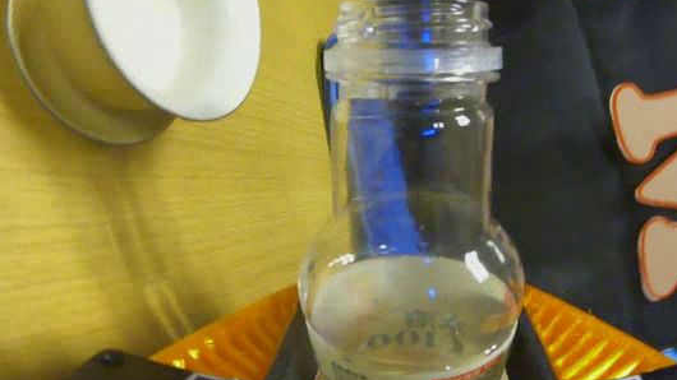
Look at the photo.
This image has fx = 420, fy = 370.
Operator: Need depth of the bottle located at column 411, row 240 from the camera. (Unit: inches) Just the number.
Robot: 3.8
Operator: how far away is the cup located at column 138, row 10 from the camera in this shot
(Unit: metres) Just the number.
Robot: 0.120
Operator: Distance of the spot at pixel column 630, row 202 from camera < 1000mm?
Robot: yes
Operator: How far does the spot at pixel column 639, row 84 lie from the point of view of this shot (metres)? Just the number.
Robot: 0.459
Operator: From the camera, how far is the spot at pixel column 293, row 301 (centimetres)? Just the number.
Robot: 14.1
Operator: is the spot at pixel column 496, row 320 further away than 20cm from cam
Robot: no
